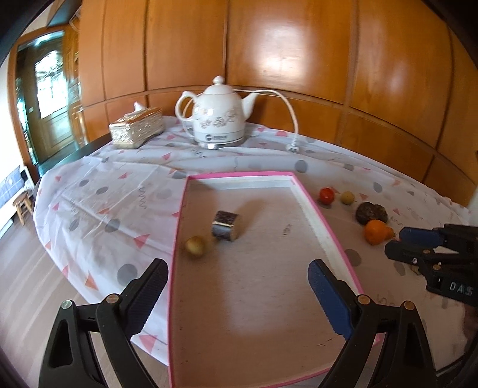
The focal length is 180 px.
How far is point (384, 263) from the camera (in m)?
0.203
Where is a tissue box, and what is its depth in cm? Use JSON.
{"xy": [130, 131], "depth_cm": 44.7}
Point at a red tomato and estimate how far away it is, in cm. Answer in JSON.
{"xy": [326, 195], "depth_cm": 29.2}
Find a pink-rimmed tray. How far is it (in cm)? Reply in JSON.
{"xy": [248, 322], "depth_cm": 15.2}
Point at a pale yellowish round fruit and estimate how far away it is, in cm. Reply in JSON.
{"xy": [194, 244], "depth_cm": 20.3}
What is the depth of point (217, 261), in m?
0.207
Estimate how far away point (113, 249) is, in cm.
20.7
